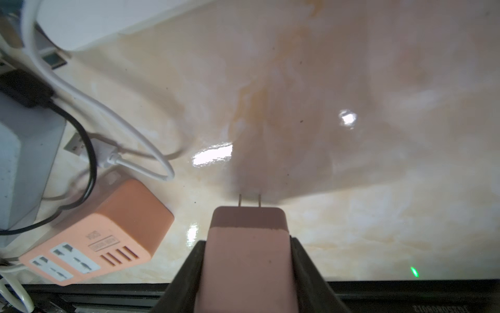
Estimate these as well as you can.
**How far away is the pink charger located at <247, 260> from the hand's fingertips?
(A) 3.4 centimeters (B) 1.8 centimeters**
B

